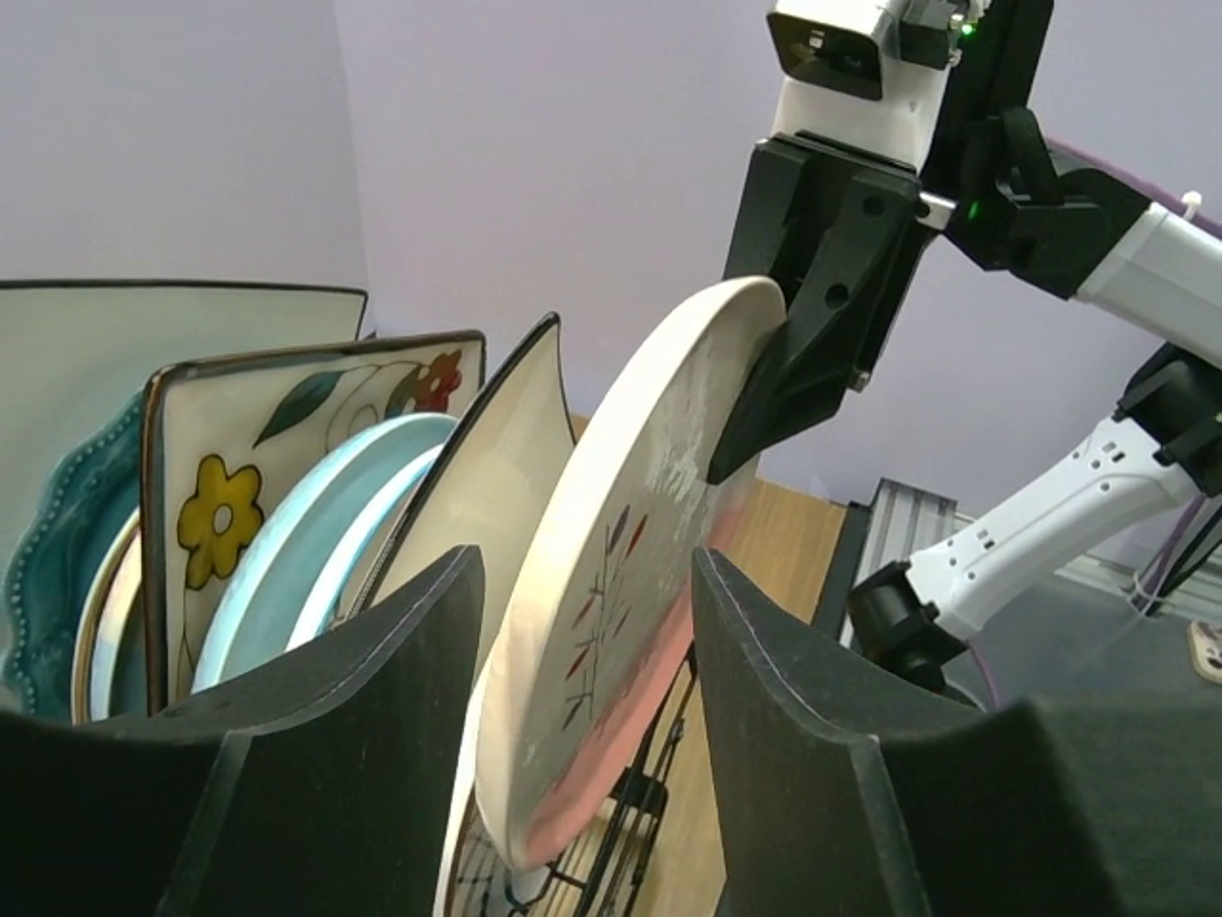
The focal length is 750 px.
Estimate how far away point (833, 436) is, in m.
0.911
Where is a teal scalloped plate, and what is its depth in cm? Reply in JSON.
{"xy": [90, 495], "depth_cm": 28.5}
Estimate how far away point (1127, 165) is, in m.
0.649
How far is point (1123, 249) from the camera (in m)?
0.370
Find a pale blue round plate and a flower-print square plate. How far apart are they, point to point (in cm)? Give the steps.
Pale blue round plate: pixel (264, 597), depth ≈ 24.7 cm
Flower-print square plate: pixel (592, 644), depth ≈ 21.5 cm
Offset across the image ≈ 11.1 cm
Depth offset = 24.7 - 21.5 = 3.2 cm
Total distance = √(offset across the image² + depth offset²) = √(11.1² + 3.2²) = 11.6 cm
